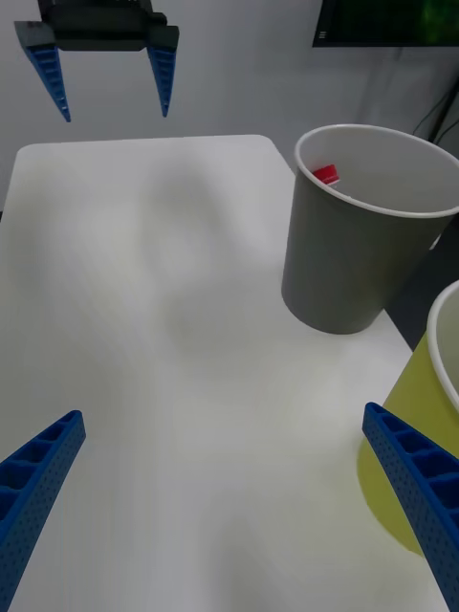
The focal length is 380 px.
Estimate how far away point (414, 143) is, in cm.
49.3
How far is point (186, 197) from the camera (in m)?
0.77
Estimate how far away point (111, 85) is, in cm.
156.0
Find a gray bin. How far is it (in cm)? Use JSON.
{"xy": [341, 258], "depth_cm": 43.7}
